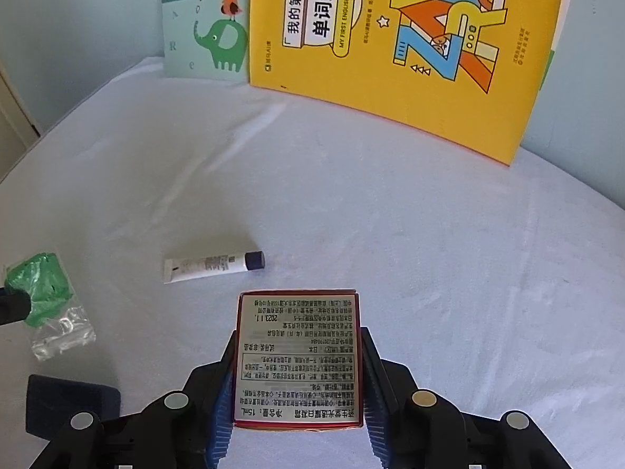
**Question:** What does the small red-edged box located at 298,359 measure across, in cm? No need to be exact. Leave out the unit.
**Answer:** 4

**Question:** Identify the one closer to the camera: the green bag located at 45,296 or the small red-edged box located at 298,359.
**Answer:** small red-edged box

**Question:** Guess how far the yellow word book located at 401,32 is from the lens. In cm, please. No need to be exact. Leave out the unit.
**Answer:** 25

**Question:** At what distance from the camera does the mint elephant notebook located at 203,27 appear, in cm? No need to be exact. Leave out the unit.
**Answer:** 35

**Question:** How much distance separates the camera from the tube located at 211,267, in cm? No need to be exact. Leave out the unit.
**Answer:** 24

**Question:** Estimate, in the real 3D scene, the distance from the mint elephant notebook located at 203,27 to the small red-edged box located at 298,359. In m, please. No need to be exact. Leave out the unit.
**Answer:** 0.46

